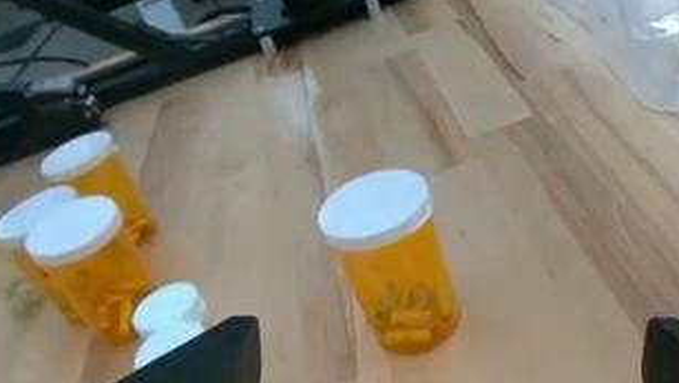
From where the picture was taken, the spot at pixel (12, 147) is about 69cm away.
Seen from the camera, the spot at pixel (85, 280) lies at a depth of 35cm.
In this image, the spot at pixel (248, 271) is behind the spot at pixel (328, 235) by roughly 12cm.
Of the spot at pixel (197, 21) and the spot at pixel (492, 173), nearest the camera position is the spot at pixel (492, 173).
